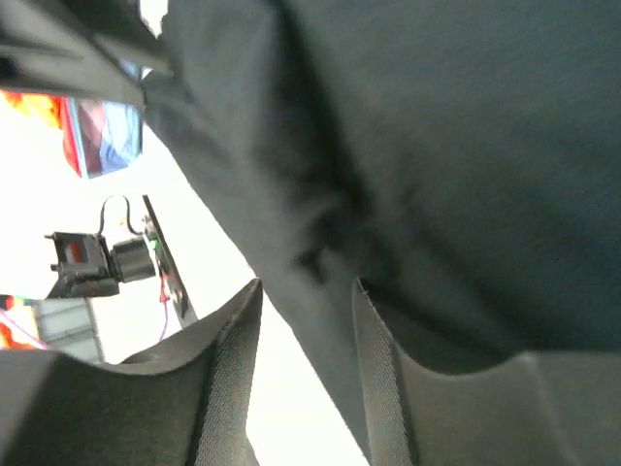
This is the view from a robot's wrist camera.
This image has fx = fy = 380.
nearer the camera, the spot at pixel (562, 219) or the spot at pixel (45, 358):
The spot at pixel (45, 358).
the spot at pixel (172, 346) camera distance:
8.3 centimeters.
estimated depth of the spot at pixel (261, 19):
15.1 centimeters.
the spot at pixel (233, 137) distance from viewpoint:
18.3 centimeters.
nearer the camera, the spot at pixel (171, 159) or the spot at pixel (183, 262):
The spot at pixel (171, 159).
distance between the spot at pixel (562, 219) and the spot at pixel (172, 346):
9.4 centimeters.
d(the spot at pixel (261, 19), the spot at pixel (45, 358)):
15.2 centimeters.
